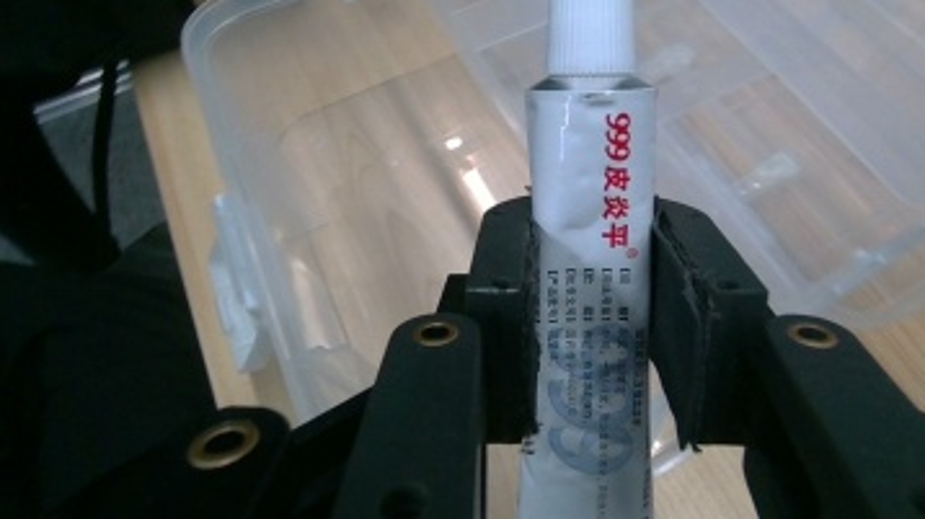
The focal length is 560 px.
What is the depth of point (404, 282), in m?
0.33
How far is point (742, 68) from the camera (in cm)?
41.0
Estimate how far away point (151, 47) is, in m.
0.41
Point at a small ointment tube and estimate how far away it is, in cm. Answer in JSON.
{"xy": [592, 220], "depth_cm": 9.3}
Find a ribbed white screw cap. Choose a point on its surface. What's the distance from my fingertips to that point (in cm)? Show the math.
Where the fingertips would meet: at (588, 252), depth ≈ 11.2 cm
Ribbed white screw cap: at (590, 19), depth ≈ 9.2 cm
Forward = object depth - fingertip depth = 9.2 - 11.2 = -2.0 cm
Right of the fingertips ≈ -0.1 cm
Down from the fingertips ≈ -4.0 cm
Straight-line distance = sqrt(forward^2 + right^2 + down^2) = sqrt((-2.0)^2 + (-0.1)^2 + (-4.0)^2) = 4.5 cm
